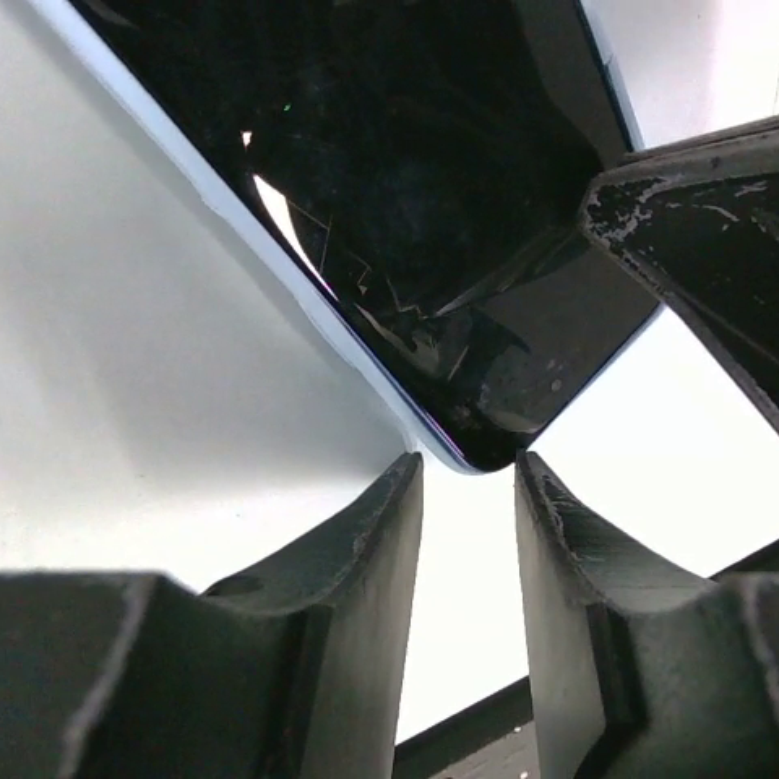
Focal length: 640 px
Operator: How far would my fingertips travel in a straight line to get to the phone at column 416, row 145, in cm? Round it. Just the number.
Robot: 7
